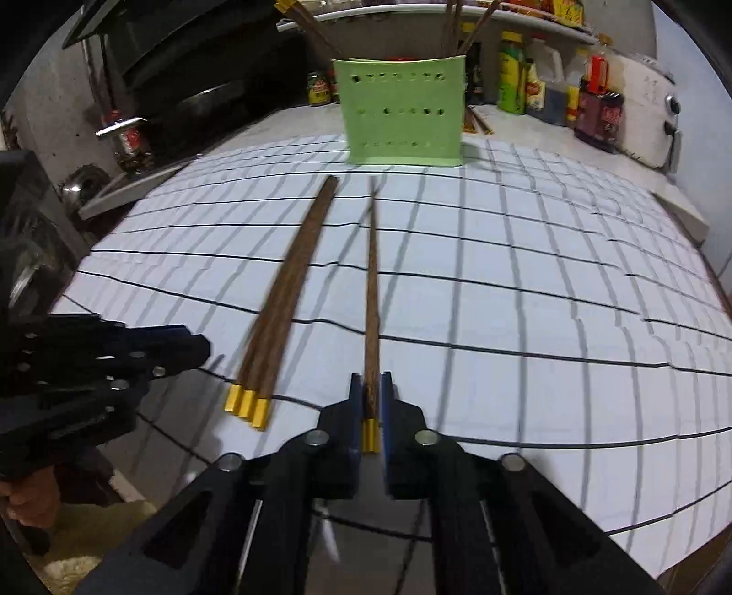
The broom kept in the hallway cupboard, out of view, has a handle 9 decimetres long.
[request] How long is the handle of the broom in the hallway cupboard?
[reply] The broom's handle is 9 decimetres long.
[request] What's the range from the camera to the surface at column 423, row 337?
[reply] 0.148 metres
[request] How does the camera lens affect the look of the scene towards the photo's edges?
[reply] The wide-angle lens makes the scene look curved, with dark corners around the edges.
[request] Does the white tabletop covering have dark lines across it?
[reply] Yes, dark lines cross the white covering in a grid pattern.
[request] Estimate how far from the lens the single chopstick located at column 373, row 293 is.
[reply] 0.169 metres
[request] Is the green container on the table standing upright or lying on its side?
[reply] The green container is standing upright.
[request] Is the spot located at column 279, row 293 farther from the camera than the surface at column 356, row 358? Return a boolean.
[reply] true
